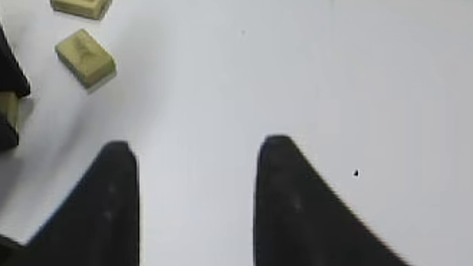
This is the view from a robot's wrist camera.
the eraser at (79, 51) grasp width: 0.02 m
